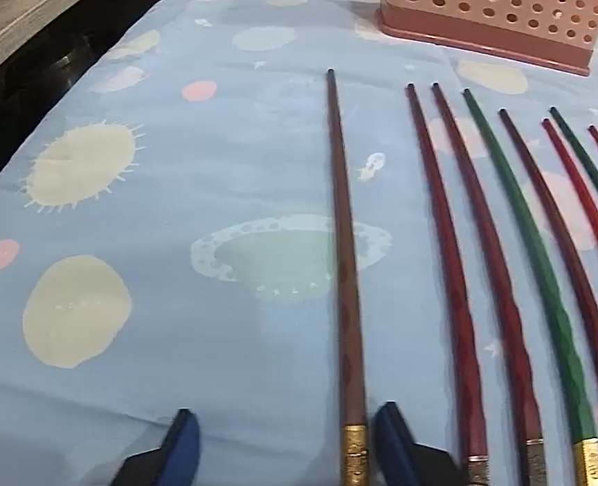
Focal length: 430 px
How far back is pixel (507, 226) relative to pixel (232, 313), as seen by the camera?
1.0 inches
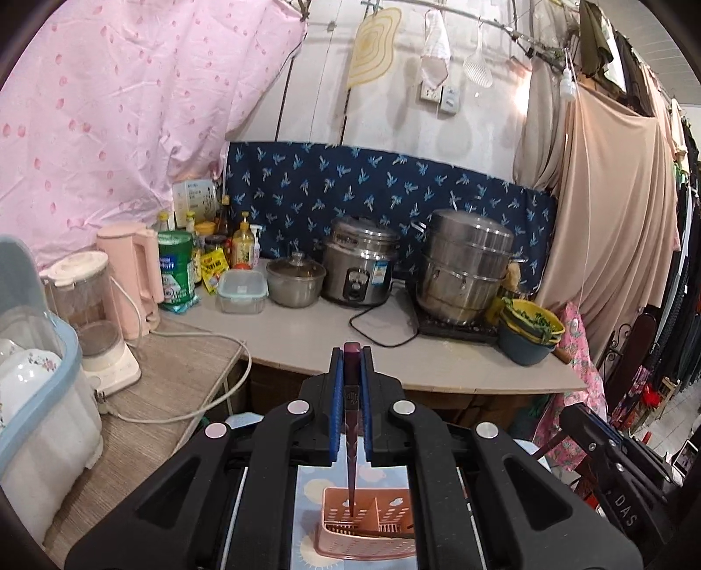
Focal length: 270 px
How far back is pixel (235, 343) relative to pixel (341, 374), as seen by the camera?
18.0 inches
